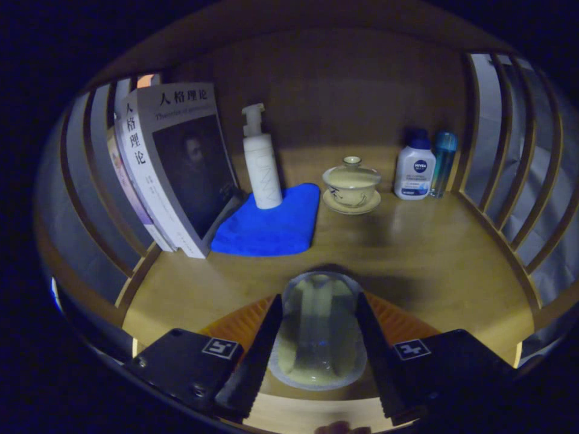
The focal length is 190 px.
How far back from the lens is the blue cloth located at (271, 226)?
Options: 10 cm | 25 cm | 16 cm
25 cm
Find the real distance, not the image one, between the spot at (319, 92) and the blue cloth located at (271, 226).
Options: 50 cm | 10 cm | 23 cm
23 cm
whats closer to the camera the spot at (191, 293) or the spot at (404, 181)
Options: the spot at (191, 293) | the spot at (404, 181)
the spot at (191, 293)
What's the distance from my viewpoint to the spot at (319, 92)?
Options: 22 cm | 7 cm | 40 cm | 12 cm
22 cm
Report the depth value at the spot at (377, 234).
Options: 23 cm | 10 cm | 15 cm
23 cm
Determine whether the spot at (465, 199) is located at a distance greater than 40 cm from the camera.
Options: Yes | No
No
